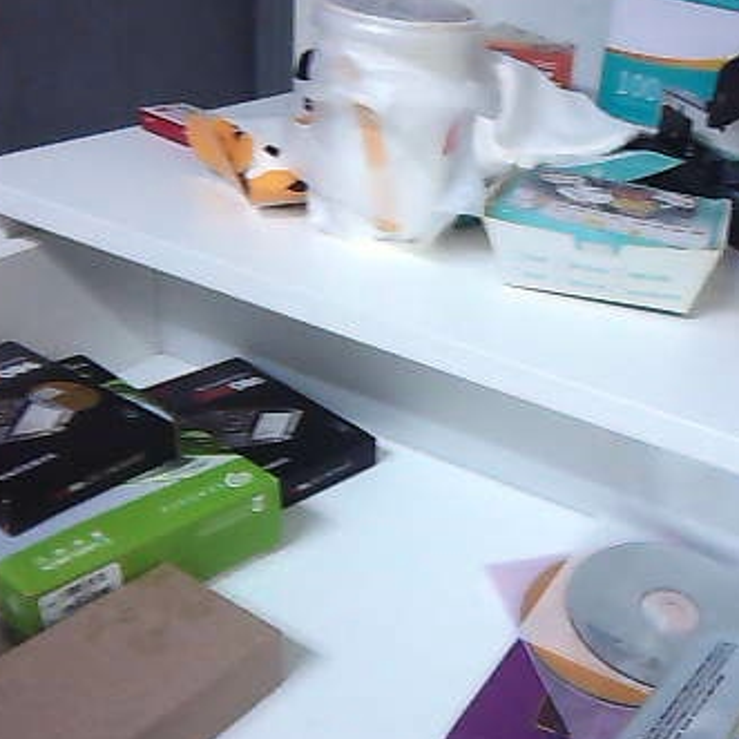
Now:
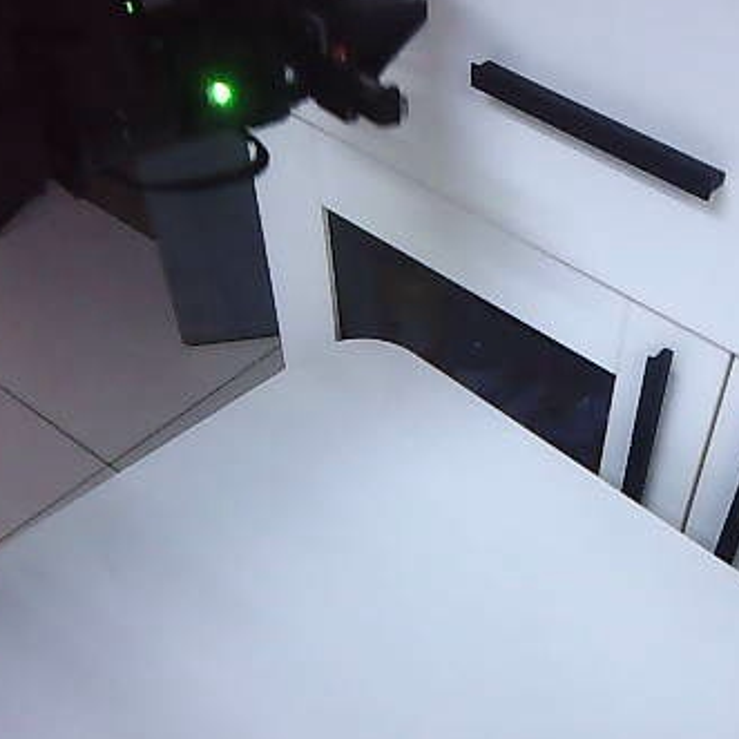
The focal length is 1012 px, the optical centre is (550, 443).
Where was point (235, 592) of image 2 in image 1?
out of view
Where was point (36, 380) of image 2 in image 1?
out of view
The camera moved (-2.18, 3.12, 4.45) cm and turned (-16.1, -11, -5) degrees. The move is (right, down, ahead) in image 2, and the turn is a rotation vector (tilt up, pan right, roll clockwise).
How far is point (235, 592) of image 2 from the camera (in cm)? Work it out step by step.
In image 1: out of view, so can't triangulate
Depth by eye ≈ 56.2 cm
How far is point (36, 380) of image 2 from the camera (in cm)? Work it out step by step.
In image 1: out of view, so can't triangulate
Depth by eye ≈ 163.2 cm
